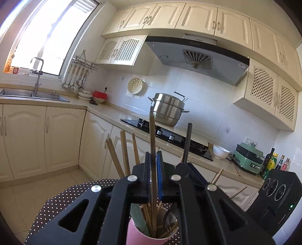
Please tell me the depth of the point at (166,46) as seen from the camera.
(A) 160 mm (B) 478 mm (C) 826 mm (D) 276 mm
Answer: (C)
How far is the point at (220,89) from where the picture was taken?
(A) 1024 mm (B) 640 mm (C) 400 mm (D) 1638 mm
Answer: (A)
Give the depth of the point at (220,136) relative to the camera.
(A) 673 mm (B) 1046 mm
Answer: (B)
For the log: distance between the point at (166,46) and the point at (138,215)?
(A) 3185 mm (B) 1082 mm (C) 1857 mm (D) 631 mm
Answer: (B)
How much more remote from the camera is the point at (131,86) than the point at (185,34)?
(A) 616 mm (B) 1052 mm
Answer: (A)
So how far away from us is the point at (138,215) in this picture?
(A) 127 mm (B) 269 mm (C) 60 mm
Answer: (A)
